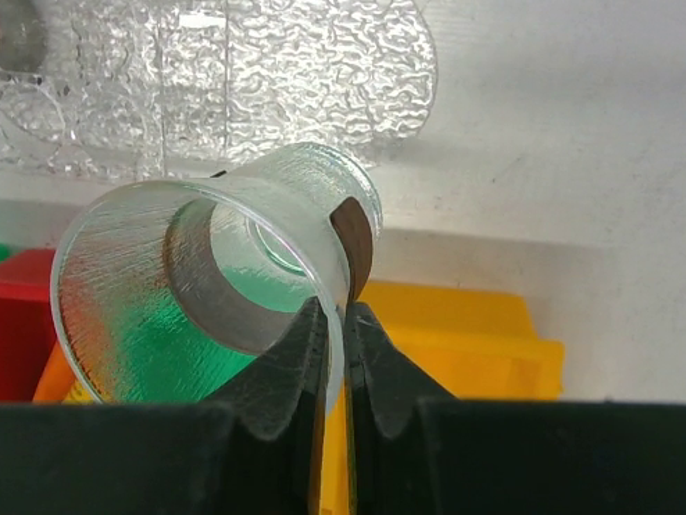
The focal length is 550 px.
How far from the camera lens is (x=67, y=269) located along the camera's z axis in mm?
145

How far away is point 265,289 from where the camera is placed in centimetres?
20.7

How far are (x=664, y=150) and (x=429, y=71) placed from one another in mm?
136

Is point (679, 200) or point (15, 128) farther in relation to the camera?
point (15, 128)

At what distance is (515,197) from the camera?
31.8cm

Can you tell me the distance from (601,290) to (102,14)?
0.345 m

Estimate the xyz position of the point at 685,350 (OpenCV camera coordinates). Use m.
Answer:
(0.209, 0.057, 0.331)

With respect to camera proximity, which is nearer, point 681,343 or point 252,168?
point 252,168

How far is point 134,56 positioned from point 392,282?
21.2 cm

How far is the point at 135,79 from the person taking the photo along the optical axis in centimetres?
33.4

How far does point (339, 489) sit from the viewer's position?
32.1 cm

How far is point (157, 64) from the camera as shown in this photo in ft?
1.077

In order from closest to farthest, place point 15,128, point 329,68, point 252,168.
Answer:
point 252,168 < point 329,68 < point 15,128

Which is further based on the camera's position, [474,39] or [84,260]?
[474,39]

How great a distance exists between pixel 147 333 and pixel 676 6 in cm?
29.3

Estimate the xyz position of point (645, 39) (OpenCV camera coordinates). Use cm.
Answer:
(15.7, -11.4, 27.8)

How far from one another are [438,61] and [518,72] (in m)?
0.044

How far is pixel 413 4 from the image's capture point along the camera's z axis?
0.292m

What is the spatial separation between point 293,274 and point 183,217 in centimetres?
4.9

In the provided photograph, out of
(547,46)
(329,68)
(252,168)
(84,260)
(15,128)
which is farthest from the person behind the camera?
(15,128)

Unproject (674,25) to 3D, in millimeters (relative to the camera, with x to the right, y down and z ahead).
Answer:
(170, -119, 273)

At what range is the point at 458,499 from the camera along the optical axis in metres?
0.030

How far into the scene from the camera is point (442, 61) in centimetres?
30.0
